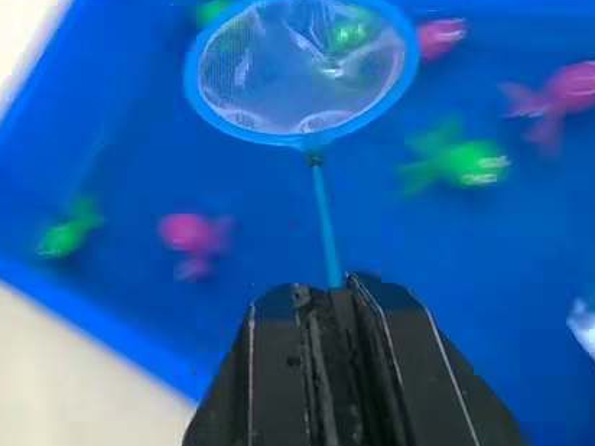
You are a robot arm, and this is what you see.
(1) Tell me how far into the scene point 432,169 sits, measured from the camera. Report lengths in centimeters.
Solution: 22.6 centimeters from the camera.
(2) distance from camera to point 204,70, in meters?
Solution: It's 0.193 meters away.
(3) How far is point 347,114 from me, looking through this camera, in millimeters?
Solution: Close to 183 millimeters.
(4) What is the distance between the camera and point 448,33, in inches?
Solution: Close to 9.7 inches.
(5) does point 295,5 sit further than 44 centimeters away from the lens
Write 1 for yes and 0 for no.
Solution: 0
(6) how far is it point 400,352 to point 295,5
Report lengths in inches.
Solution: Just about 6.1 inches.
